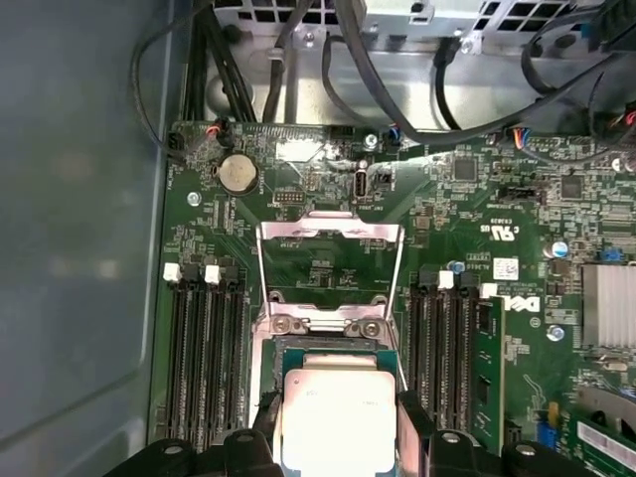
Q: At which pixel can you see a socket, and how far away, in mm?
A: (310, 342), 161mm
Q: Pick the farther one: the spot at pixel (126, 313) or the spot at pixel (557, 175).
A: The spot at pixel (557, 175).
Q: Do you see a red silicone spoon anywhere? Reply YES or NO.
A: NO.
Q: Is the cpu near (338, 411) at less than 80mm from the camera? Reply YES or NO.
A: NO.
